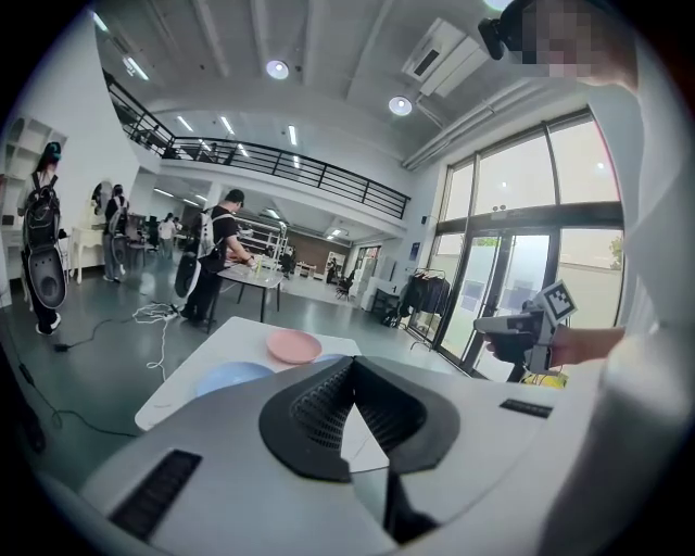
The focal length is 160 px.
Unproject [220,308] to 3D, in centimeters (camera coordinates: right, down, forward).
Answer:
(-198.8, 49.6, 213.3)

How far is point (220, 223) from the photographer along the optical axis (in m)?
1.406

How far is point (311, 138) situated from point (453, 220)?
462.5 cm

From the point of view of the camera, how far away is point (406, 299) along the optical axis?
11.092 ft

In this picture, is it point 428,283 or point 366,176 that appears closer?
point 428,283

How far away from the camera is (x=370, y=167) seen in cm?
430.1

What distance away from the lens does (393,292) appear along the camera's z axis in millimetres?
4162

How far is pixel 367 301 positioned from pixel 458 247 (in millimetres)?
2718

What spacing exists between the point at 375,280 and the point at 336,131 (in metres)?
4.557

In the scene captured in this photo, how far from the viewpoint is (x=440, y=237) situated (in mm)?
3591

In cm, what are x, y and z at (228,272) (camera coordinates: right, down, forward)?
(-138.1, -5.5, 162.5)

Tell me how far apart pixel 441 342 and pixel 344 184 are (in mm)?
4444

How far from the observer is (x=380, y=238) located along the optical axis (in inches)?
227.30

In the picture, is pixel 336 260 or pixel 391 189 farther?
pixel 336 260

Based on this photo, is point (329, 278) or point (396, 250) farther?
point (329, 278)

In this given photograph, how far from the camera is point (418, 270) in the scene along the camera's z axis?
3647mm

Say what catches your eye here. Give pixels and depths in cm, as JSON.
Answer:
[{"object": "pink plate", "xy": [292, 344], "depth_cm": 72.6}, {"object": "blue plate", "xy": [230, 377], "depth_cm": 40.4}]

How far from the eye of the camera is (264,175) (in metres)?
3.388
